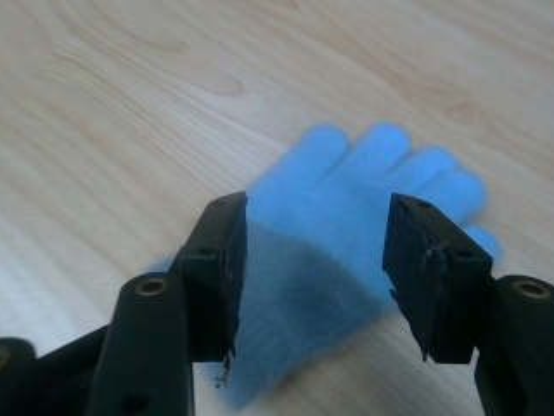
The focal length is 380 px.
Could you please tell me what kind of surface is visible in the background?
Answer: A light wood-grain surface
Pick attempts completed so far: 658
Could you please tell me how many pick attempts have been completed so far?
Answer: 658 pick attempts
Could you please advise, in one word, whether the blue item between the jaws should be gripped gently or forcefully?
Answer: Gently
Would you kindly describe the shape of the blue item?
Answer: Like a hand with fingers
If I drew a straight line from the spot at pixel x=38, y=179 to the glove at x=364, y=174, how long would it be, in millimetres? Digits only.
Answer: 141
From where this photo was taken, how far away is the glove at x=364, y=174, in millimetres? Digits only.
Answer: 155
